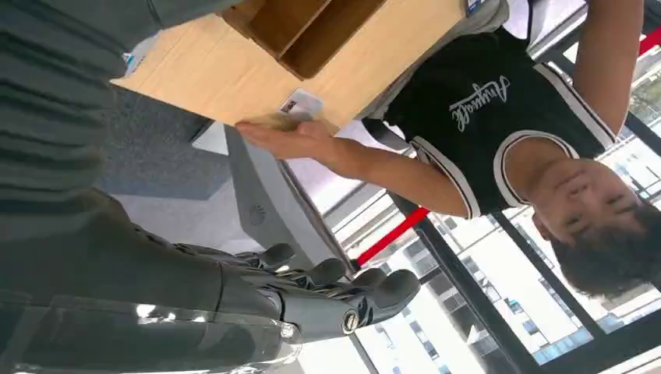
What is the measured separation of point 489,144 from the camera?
2.514 ft

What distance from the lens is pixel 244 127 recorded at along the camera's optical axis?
54.2 cm

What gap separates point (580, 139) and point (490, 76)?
9.43 inches

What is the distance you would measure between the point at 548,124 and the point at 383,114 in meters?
0.438

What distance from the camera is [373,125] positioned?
1044 mm

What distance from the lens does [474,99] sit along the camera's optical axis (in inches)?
31.64

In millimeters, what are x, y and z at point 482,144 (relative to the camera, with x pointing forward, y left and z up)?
(773, -350, 104)

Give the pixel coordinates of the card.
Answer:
(301,104)

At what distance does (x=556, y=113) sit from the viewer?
73.6 cm

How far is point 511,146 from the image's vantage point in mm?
738

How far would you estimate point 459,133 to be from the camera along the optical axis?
0.806 meters

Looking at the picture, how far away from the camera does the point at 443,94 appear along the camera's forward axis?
84.7cm

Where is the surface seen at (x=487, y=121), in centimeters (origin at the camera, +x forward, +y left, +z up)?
(77.8, -36.3, 15.7)
